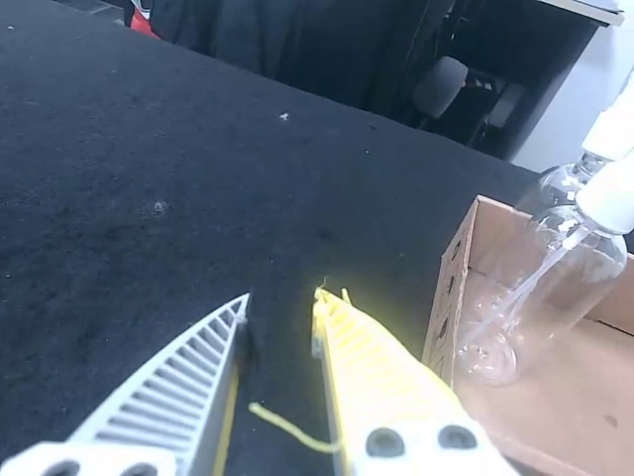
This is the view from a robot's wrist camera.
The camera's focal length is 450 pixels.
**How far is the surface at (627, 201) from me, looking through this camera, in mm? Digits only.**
168

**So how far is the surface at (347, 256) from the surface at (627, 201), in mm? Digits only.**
144

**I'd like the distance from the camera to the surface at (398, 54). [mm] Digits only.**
627

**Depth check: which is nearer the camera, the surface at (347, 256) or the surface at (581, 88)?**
surface at (347, 256)

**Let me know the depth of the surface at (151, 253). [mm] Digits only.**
241

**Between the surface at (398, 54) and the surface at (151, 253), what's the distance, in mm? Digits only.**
511

